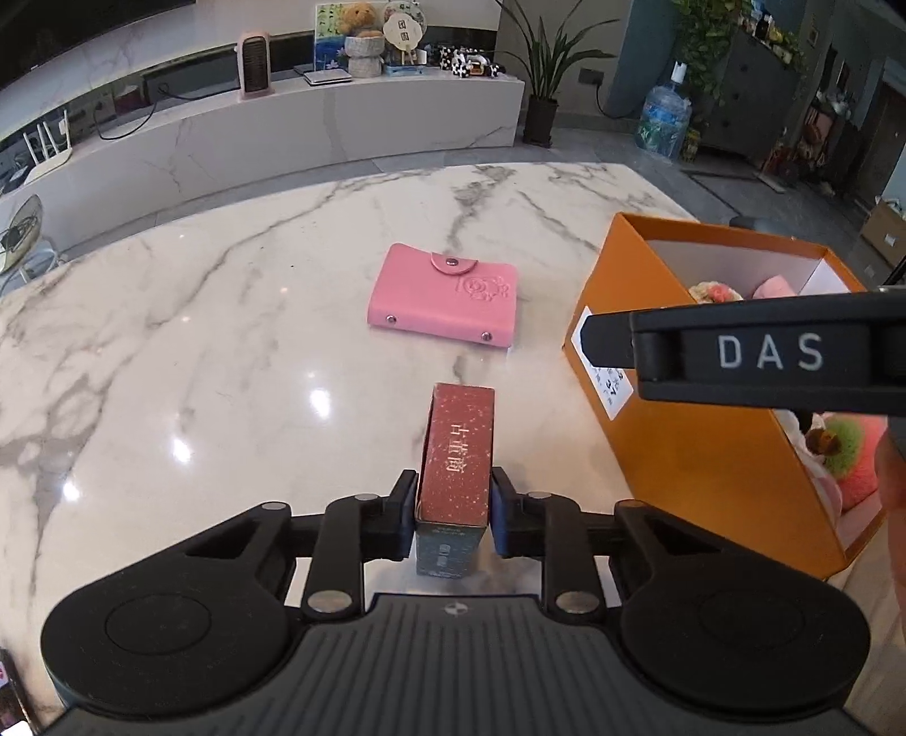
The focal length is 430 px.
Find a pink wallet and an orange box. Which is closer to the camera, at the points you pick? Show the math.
Pink wallet: at (441, 295), depth: about 30.1 cm
Orange box: at (725, 469), depth: about 16.5 cm
Depths: 16.5 < 30.1
Answer: orange box
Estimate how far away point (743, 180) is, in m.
2.11
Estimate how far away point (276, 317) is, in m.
0.30
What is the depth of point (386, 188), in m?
0.44
